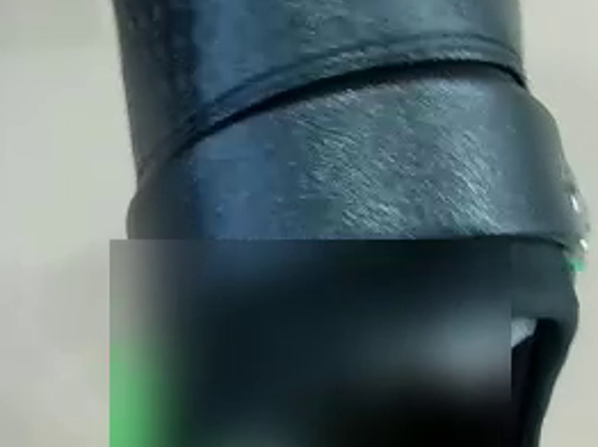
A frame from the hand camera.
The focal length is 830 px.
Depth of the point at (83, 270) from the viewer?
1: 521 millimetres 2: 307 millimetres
2
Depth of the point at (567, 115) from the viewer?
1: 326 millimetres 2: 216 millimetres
1
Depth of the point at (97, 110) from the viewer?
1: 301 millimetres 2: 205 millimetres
1
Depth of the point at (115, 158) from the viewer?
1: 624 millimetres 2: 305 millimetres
2
